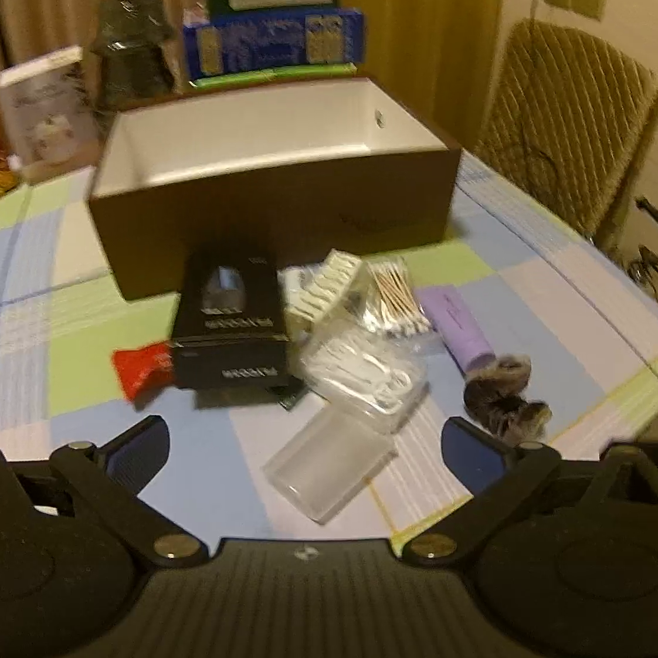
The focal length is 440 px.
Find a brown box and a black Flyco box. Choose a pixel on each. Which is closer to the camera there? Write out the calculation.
Brown box: pixel (296, 170), depth ≈ 34.8 cm
Black Flyco box: pixel (227, 336), depth ≈ 27.9 cm
Compare the depths: 27.9 < 34.8
Answer: black Flyco box
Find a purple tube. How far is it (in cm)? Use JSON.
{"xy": [443, 305], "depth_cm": 36.6}
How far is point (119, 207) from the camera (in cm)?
33.1
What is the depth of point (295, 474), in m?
0.28
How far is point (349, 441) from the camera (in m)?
0.30
